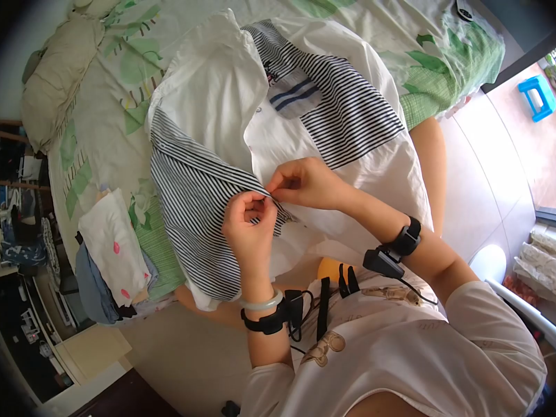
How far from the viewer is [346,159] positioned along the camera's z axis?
31.2cm

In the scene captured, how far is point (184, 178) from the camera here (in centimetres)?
33.8

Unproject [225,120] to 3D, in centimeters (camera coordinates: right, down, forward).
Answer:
(-9.0, -15.0, 33.4)

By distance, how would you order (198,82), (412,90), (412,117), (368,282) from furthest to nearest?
(368,282) → (198,82) → (412,117) → (412,90)

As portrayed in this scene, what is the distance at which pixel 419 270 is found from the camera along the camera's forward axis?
0.902 feet

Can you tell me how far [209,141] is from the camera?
34.7 cm

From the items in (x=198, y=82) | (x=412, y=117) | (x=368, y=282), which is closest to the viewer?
(x=412, y=117)

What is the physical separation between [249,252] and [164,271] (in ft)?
0.91

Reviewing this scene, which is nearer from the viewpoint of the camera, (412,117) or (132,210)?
(412,117)

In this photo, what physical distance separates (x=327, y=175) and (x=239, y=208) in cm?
12.6

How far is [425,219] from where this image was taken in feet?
1.01

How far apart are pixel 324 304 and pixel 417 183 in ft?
1.06

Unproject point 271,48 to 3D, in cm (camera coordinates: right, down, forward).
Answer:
(-1.2, -27.5, 29.2)

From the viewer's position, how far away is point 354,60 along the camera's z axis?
0.867ft

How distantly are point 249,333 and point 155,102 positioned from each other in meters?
0.49

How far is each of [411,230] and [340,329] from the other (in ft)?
0.68

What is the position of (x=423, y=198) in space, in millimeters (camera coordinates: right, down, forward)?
(245, -15, 299)

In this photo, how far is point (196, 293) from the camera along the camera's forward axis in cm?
35.3

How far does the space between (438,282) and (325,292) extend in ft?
0.93

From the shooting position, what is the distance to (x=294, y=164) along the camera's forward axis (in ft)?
0.94

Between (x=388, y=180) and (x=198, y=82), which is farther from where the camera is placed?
(x=198, y=82)

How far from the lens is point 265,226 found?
293 millimetres
